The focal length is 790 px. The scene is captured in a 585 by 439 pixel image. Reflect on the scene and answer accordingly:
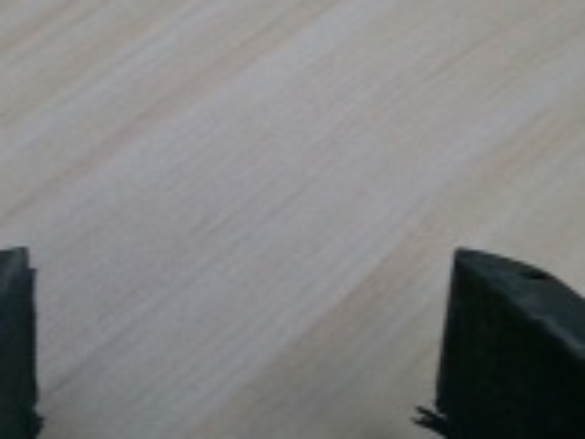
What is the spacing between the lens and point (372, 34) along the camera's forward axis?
0.160m

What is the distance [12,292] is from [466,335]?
52mm

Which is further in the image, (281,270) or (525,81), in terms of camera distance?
(525,81)

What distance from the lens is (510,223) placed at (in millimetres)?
142

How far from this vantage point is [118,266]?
0.124 meters

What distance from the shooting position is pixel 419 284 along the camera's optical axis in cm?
13.3

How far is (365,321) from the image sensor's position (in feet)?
0.418

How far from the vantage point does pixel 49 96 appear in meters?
0.139

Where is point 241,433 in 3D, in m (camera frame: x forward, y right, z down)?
(0.114, -0.008, 0.031)

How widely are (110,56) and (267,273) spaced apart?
53 mm

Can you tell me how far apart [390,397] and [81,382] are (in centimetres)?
4.7

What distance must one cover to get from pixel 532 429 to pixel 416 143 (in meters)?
0.074

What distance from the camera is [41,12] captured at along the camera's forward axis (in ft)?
0.490

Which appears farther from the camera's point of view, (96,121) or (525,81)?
(525,81)

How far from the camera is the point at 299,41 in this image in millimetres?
156

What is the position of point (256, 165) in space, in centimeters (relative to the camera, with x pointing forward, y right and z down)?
(13.9, -0.7, -0.9)

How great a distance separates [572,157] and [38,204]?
3.77 inches

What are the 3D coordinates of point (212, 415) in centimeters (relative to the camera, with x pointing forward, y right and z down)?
(11.5, -1.2, 2.9)

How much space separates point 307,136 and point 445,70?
1.28 inches

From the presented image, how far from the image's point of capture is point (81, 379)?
114 millimetres
